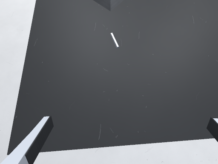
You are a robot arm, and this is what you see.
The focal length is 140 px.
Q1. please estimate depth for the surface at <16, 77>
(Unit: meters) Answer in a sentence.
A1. The surface at <16, 77> appears at a camera distance of 0.248 meters.

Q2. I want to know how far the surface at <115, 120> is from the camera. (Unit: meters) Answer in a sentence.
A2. The camera is separated from the surface at <115, 120> by 0.215 meters.

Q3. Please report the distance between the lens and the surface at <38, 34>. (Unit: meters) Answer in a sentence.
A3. The surface at <38, 34> appears at a camera distance of 0.284 meters.

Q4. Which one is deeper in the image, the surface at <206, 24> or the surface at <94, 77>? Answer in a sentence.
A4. Between the surface at <94, 77> and the surface at <206, 24>, the object deeper in the scene is the surface at <206, 24>.

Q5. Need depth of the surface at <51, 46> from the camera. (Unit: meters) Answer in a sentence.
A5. The z-distance from the camera to the surface at <51, 46> is 0.271 meters.

